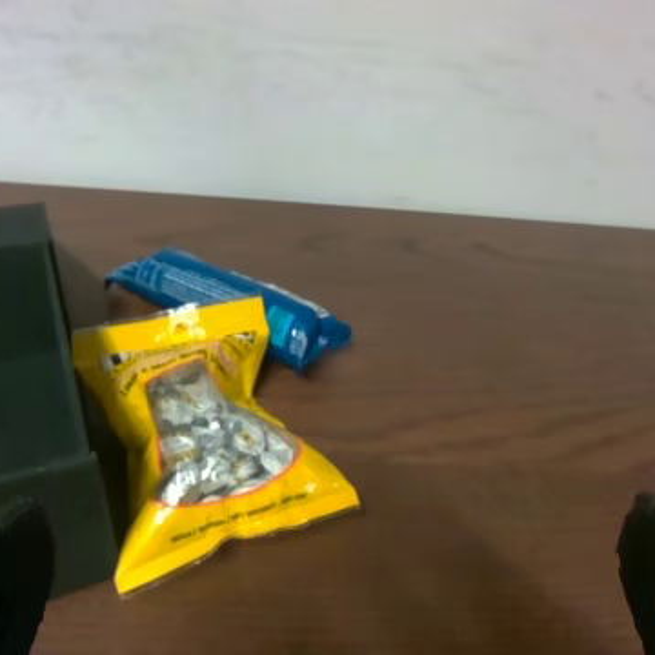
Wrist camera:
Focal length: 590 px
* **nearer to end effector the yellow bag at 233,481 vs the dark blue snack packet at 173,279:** yellow bag
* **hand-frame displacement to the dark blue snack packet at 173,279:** left 11.0 cm, down 6.9 cm, forward 30.9 cm
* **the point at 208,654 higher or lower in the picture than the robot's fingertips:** lower
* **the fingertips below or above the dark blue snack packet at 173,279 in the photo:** below
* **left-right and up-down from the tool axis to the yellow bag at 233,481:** left 4.5 cm, down 10.5 cm
